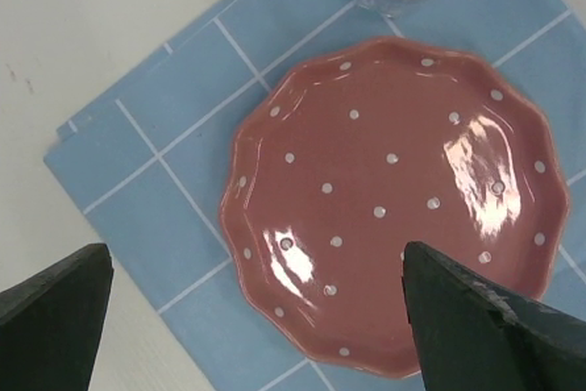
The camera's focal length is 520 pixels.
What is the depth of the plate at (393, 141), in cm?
29.6
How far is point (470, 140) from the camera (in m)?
0.30
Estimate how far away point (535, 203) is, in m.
0.29
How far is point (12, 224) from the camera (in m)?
0.35
